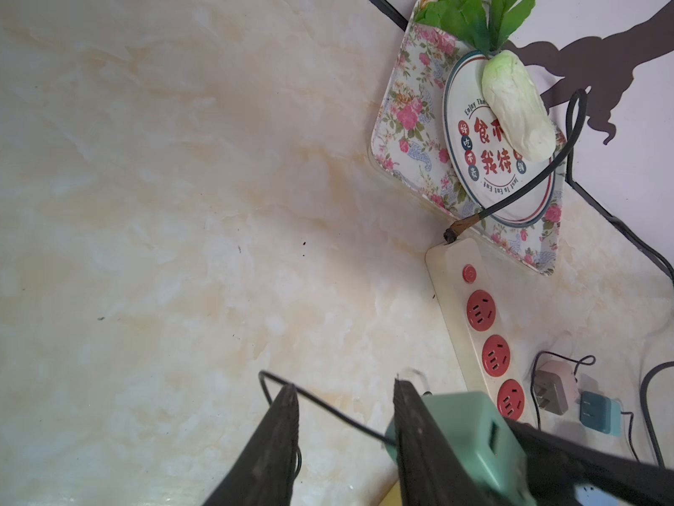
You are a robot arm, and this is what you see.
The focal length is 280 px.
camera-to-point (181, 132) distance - 0.204 m
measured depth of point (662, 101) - 0.335 m
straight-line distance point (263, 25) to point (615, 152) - 0.516 m
